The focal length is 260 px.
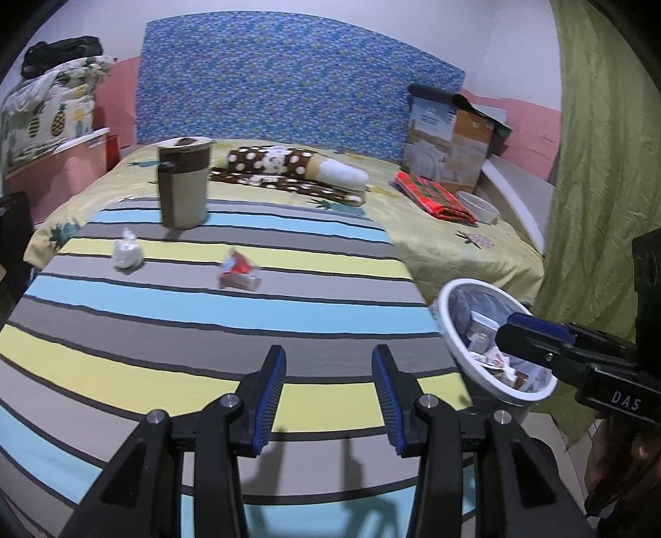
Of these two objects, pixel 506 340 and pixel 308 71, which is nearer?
pixel 506 340

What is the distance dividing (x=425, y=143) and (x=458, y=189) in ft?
0.99

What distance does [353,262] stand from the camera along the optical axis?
0.38 m

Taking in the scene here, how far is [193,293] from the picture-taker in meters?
0.26

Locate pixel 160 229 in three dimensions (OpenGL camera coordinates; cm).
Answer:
(-26.9, 6.6, -34.1)

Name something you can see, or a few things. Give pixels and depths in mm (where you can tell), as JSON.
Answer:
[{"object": "striped tabletop", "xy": [206, 315], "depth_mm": 237}, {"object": "bin", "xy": [489, 340], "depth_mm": 372}, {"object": "crumpled tissue", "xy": [126, 253], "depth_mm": 241}, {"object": "clear wrapper", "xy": [239, 272]}, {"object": "mug", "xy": [183, 182], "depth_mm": 306}]

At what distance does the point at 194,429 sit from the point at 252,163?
0.79 meters

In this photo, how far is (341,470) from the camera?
0.476ft

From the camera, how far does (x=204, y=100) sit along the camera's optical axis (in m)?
1.06

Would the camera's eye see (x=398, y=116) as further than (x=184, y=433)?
Yes

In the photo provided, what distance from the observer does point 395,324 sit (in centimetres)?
28.5

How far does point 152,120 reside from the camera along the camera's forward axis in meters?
1.02

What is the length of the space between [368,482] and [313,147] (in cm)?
149.9

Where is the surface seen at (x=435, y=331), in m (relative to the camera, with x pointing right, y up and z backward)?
(0.129, -0.075, -0.291)

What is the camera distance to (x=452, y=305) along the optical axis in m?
0.40

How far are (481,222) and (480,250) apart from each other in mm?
403

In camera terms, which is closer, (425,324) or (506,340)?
(506,340)

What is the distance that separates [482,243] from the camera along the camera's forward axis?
31.84 inches
